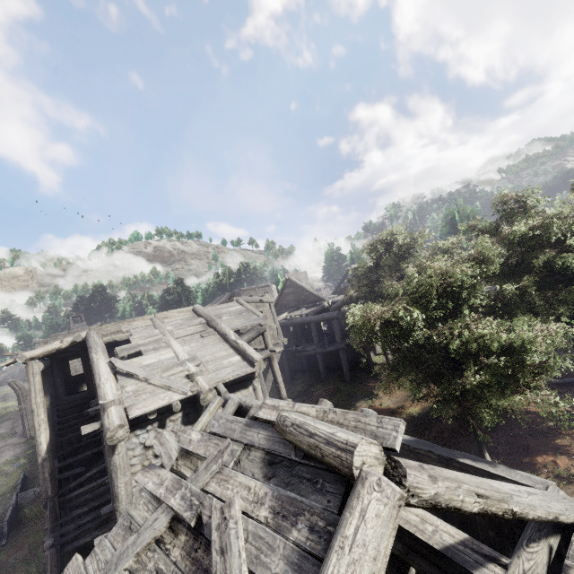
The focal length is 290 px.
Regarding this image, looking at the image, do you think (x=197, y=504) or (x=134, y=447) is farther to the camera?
(x=134, y=447)

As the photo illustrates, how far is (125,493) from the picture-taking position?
789 cm

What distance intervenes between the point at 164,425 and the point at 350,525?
8073mm

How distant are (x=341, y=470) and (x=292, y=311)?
23315mm

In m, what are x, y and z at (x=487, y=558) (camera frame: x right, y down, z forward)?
(3.31, 4.48, 4.73)

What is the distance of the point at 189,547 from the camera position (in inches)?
146

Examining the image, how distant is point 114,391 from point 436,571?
906 centimetres

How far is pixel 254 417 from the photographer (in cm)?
519

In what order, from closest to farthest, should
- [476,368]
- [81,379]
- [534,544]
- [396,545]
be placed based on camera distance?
1. [534,544]
2. [396,545]
3. [476,368]
4. [81,379]

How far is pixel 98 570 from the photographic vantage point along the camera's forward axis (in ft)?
13.9

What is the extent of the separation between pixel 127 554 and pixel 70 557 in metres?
13.5

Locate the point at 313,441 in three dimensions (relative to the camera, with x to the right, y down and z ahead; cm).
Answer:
(33, 191, 354)

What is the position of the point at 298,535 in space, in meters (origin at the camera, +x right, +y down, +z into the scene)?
(0.12, 2.65, 3.05)

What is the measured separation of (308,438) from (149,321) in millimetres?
11918

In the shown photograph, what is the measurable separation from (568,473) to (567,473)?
0.10 ft

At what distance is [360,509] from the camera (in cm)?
262

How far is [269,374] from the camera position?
55.3 ft

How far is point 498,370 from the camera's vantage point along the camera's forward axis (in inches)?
296

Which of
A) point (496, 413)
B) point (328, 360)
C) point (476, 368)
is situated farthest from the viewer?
point (328, 360)

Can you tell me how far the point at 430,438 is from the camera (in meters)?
12.9

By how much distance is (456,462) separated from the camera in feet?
23.3

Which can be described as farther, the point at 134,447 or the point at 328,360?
the point at 328,360
